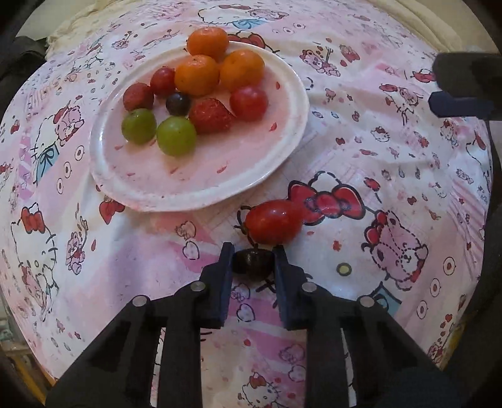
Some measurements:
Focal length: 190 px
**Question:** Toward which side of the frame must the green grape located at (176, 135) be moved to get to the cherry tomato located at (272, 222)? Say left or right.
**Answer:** Right.

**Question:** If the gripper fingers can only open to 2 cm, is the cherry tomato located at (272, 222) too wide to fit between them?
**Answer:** Yes.

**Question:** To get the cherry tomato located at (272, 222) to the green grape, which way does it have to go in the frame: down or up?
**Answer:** Up.

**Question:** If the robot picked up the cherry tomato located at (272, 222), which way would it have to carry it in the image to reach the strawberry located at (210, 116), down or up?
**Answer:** Up.

